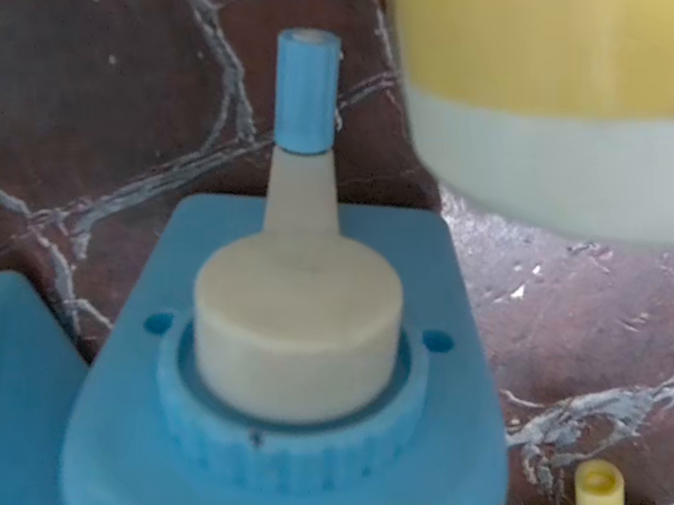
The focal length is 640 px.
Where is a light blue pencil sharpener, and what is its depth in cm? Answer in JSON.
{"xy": [289, 442], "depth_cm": 6.9}
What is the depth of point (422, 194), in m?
0.137
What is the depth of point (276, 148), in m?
0.121
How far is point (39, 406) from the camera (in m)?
0.131
